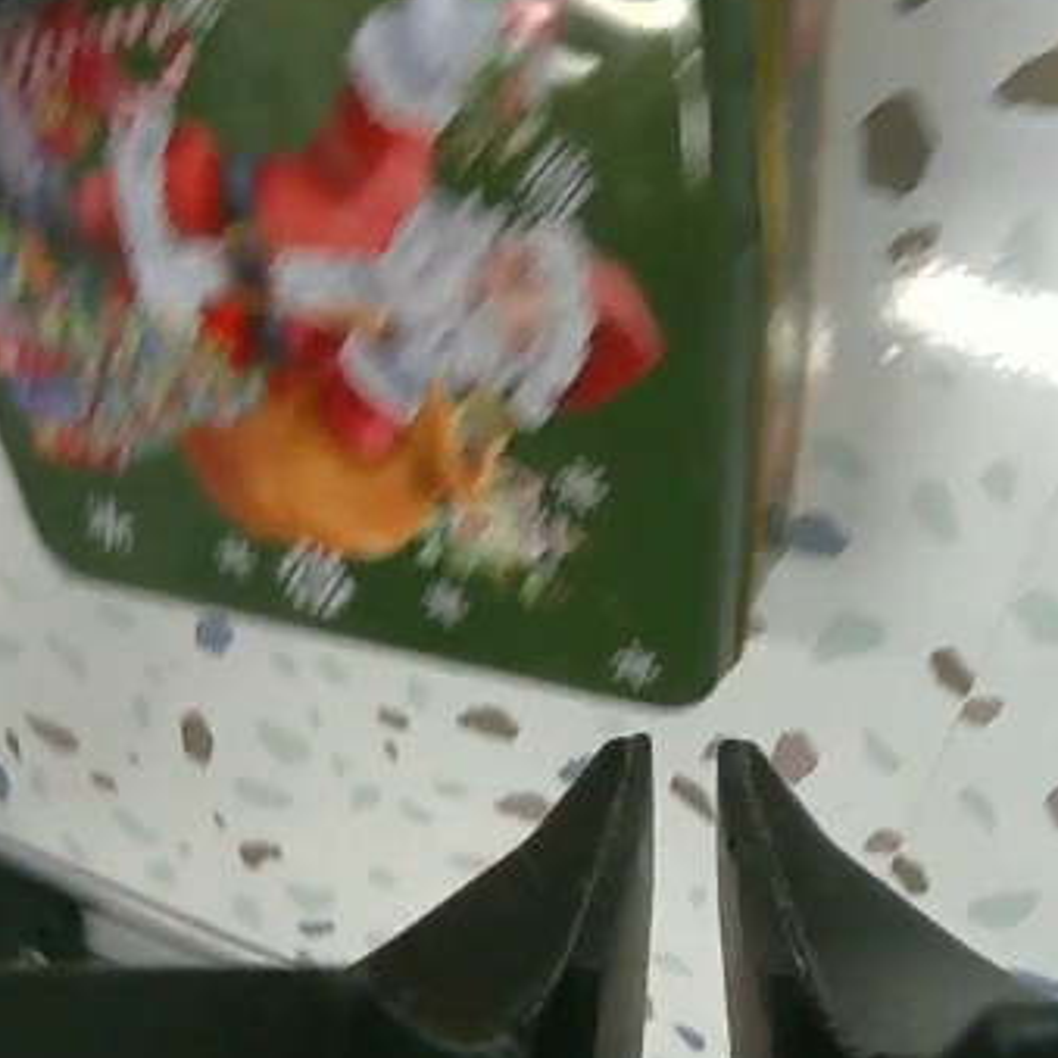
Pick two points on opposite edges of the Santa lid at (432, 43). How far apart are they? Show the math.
Physical size ≈ 1.7 cm
Edge pixels: (380, 7), (472, 72)
Size in the image = √((472 − 380)² + (72 − 7)²) = 113 px
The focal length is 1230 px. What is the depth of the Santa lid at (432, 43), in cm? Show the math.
Depth = focal length × physical size / size in the image = 1230 × 1.7 / 113 = 18.5 cm
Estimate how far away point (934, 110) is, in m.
0.232
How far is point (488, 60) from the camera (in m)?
0.184
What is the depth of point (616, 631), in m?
0.239
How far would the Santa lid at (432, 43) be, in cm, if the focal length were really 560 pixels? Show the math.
Depth = focal length × physical size / size in the image = 560 × 1.7 / 113 = 8.4 cm
